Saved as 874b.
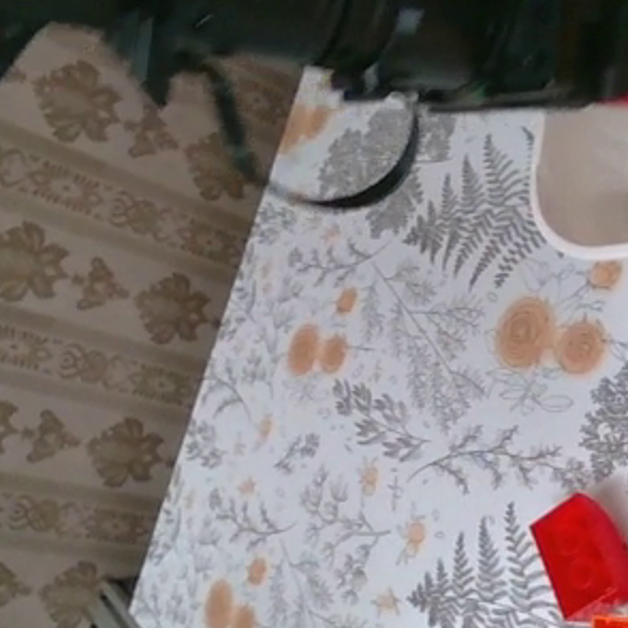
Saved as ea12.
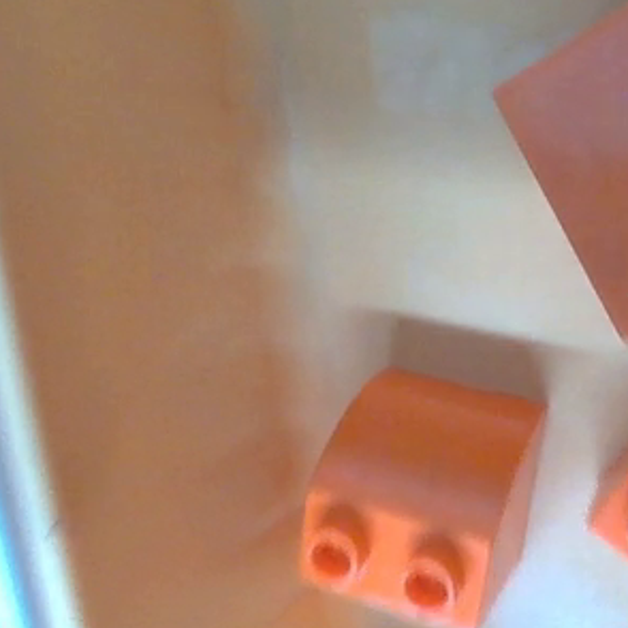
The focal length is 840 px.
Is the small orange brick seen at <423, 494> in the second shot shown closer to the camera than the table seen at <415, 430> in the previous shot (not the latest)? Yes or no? Yes
